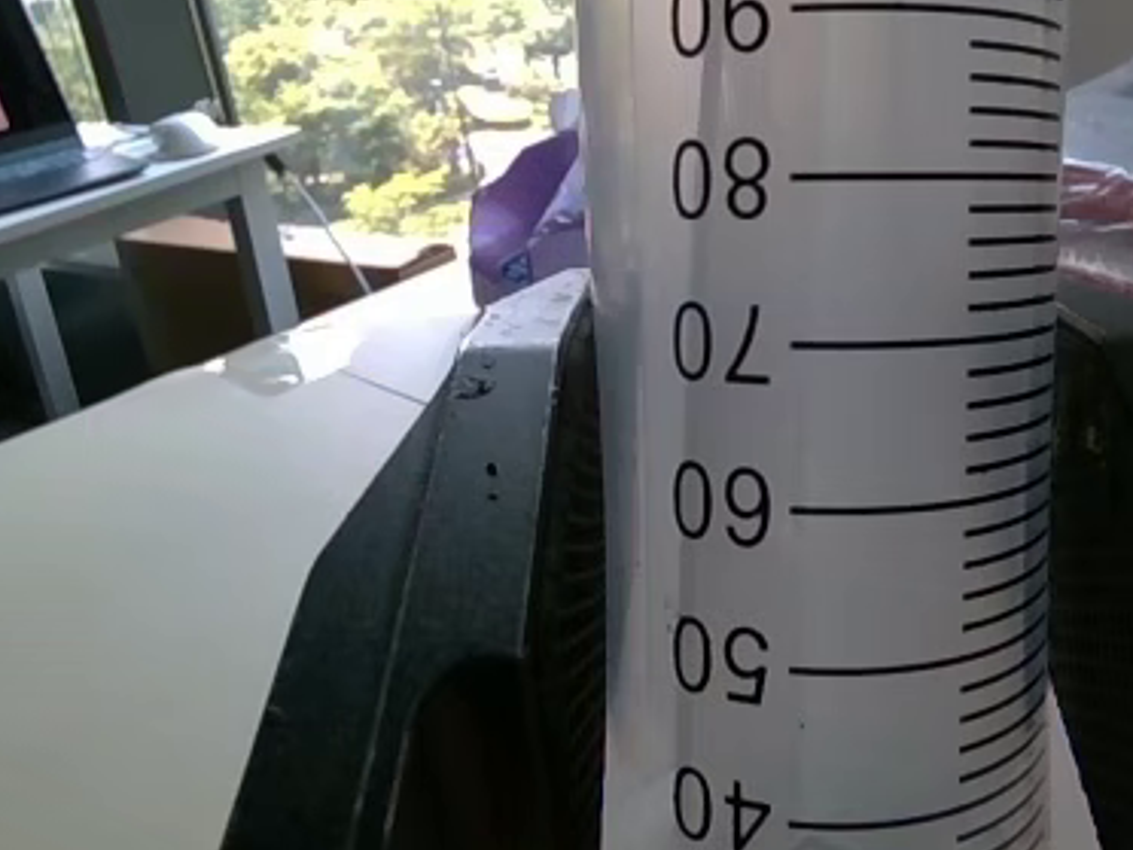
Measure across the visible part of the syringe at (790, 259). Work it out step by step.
Actual size ≈ 2.9 cm
Edges: (595, 263), (1055, 255)
Size in pixels = sqrt((1055 - 595)^2 + (263 - 255)^2) = 460 px
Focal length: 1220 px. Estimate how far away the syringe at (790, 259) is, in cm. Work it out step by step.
Depth = focal length * actual size / size in pixels = 1220 * 2.9 / 460 = 7.7 cm
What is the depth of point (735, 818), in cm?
7.5
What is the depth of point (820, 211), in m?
0.07
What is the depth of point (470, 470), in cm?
6.9
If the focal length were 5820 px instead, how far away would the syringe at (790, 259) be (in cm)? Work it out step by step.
Depth = focal length * actual size / size in pixels = 5820 * 2.9 / 460 = 36.7 cm
